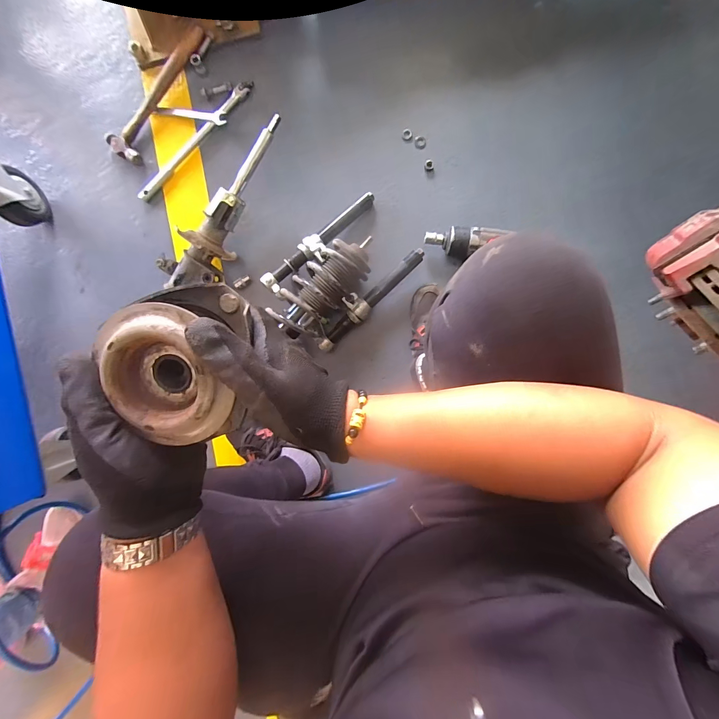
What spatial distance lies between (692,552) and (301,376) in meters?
0.243

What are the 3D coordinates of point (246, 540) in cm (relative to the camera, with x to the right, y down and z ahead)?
(-13.1, 21.0, 37.7)

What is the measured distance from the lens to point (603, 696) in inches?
5.92

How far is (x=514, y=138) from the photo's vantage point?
29.94 inches

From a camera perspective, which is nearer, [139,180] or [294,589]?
[294,589]

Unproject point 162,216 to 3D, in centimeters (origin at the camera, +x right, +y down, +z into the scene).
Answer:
(-48.0, -34.8, 79.4)

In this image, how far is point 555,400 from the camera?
243mm

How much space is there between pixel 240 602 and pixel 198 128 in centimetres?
94.1

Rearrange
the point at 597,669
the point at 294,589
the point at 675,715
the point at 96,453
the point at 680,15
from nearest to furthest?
the point at 675,715
the point at 597,669
the point at 96,453
the point at 294,589
the point at 680,15

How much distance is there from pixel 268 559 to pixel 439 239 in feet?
2.169

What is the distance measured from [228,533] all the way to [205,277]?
548 millimetres

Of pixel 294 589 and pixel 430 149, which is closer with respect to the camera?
pixel 294 589

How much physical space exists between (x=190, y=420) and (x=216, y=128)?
2.713 feet

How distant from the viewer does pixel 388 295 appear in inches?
29.17

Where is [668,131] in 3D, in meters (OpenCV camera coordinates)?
(0.677, -0.498, 0.714)

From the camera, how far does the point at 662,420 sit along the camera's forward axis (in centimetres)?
22.8

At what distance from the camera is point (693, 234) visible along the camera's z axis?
18.14 inches

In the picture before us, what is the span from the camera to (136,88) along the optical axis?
77.1 centimetres

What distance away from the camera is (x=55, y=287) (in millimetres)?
792

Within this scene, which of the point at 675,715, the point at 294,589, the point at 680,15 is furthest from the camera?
the point at 680,15

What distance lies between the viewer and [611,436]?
8.86 inches

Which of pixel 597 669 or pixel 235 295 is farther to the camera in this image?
pixel 235 295

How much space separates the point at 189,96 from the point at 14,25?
456 millimetres
